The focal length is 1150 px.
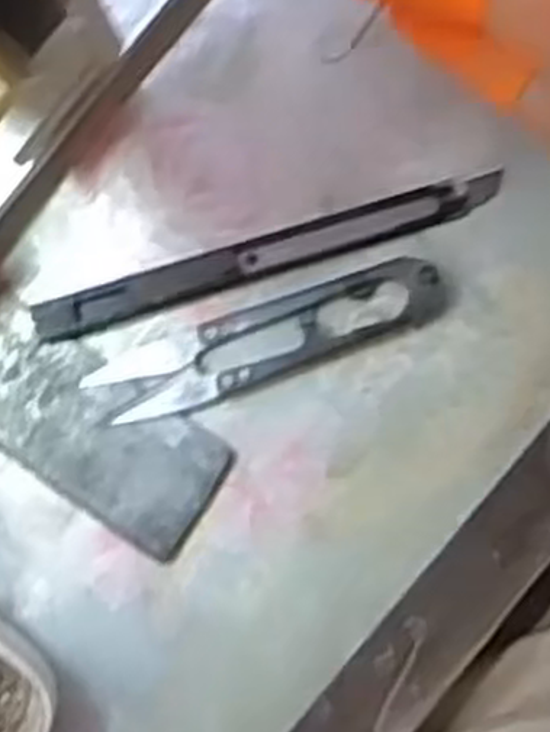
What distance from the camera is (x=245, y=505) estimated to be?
334 mm

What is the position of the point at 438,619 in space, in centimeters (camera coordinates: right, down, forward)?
(4.7, 7.3, 33.2)

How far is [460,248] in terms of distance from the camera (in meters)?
0.334

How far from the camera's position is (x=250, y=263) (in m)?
0.327

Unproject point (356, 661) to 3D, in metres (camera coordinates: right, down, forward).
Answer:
(0.023, 0.085, 0.332)

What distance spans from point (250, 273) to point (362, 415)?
0.170 feet

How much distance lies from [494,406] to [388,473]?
0.036 m

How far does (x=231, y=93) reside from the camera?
333 millimetres

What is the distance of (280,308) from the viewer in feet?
1.084

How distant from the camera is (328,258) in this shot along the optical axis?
33.1 centimetres

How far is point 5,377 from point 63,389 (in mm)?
17

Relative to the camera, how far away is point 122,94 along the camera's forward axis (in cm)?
32.8

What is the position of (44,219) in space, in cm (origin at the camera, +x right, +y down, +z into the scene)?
(-6.7, -4.3, 33.5)

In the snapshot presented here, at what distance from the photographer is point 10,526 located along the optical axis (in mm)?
334

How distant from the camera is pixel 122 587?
0.333 meters

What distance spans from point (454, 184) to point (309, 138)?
44 millimetres

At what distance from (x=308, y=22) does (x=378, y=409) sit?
0.113 m

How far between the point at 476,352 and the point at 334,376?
4.1 centimetres
